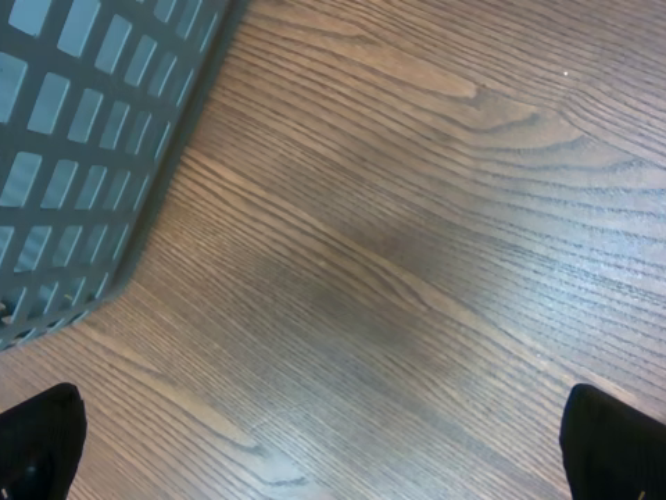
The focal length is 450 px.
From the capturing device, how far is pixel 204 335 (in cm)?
33.3

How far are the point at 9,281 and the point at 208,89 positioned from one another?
7.37 inches

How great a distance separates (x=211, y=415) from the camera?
333mm

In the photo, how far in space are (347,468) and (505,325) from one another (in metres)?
0.144

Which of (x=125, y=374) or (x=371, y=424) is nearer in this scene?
(x=371, y=424)

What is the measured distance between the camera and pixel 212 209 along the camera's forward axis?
32.9 centimetres

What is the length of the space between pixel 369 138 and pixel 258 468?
0.811ft

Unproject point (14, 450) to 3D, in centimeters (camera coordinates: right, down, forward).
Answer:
(-5.5, 3.5, 7.5)

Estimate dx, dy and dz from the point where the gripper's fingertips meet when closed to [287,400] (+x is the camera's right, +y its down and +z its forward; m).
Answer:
(-0.028, 0.073, 0.223)

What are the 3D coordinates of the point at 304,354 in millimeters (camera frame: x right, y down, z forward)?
(-20, 73, 315)

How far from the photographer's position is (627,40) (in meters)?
0.266

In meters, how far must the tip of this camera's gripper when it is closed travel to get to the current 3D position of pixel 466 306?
0.213

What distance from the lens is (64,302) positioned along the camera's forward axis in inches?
10.84

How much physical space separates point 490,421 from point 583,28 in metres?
0.245

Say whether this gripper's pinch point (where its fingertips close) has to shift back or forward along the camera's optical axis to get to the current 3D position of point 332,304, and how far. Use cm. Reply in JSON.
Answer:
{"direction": "forward", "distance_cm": 21.4}

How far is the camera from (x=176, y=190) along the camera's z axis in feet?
1.102

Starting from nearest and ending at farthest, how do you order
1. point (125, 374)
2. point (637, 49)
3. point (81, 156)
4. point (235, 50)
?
1. point (81, 156)
2. point (637, 49)
3. point (235, 50)
4. point (125, 374)

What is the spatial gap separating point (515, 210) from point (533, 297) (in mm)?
55

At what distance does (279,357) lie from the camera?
0.319 metres

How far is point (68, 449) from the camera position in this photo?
9.0 centimetres

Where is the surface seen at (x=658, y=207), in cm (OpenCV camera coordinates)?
(18.7, -2.4, 26.3)

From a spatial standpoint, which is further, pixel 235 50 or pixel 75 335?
pixel 75 335

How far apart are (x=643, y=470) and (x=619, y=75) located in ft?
0.892

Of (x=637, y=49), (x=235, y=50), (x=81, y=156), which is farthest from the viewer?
(x=235, y=50)

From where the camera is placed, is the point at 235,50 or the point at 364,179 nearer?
the point at 364,179

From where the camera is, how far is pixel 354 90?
30.4cm

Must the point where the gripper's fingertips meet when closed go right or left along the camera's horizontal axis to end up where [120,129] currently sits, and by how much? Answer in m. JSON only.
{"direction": "left", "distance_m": 0.112}
